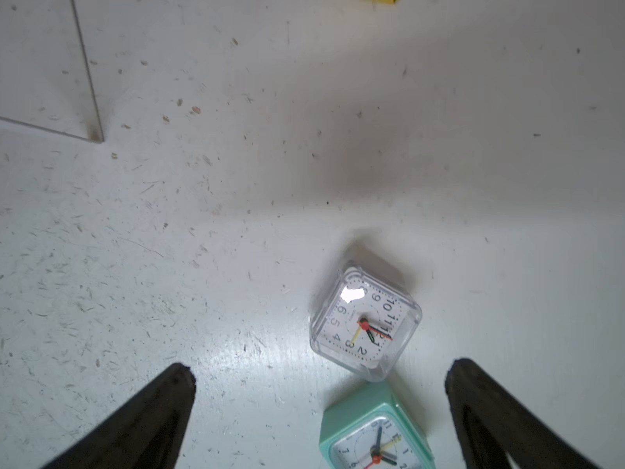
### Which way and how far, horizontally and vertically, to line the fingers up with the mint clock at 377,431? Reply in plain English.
Needs 4.3 cm right and 11.6 cm down to point at the mint clock at 377,431.

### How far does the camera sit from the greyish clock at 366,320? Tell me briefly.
18.0 cm or so.

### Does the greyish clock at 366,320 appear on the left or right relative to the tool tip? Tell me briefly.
Looks like right.

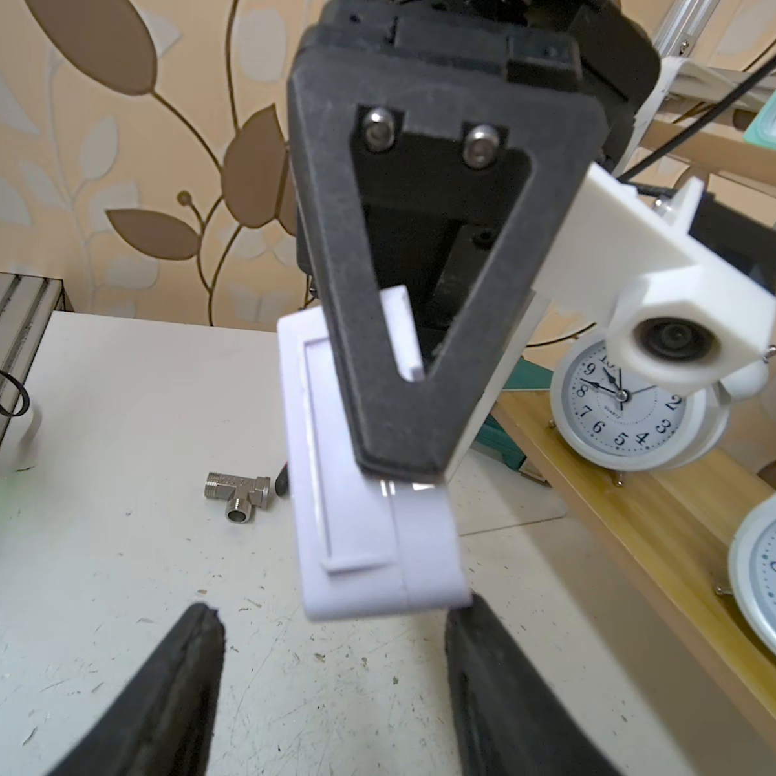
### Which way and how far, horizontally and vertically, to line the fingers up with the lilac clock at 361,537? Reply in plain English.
Needs 0.5 cm right and 3.2 cm up to point at the lilac clock at 361,537.

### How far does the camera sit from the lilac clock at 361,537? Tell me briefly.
7.4 cm or so.

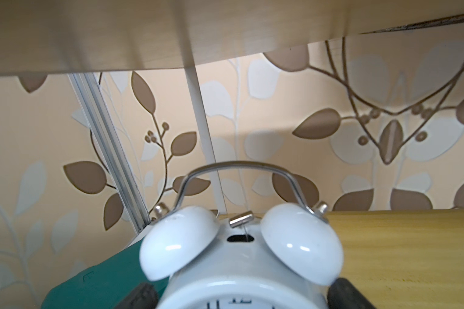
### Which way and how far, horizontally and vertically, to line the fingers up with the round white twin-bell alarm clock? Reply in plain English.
Needs 0.2 cm right and 2.7 cm up to point at the round white twin-bell alarm clock.

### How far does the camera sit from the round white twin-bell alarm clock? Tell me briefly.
7.2 cm or so.

